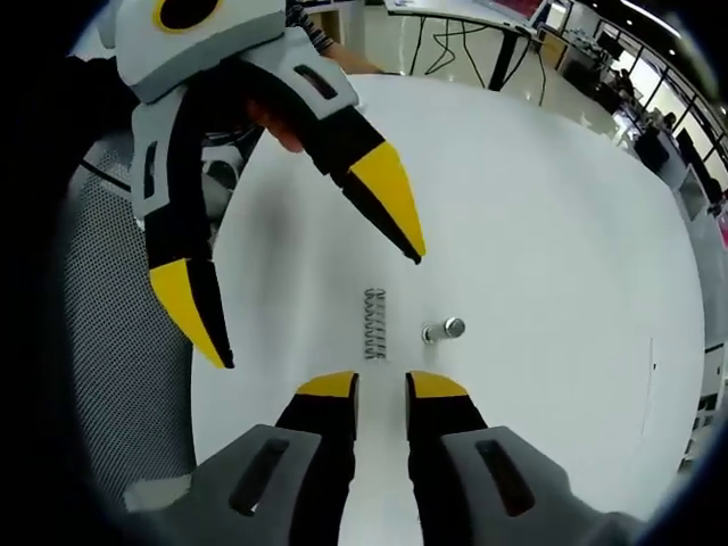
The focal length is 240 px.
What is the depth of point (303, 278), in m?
0.19
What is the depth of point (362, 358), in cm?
16.9
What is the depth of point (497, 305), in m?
0.18
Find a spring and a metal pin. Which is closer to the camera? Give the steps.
Spring: at (375, 296), depth ≈ 18.6 cm
Metal pin: at (451, 329), depth ≈ 11.9 cm
Depths: 11.9 < 18.6
Closer to the camera: metal pin
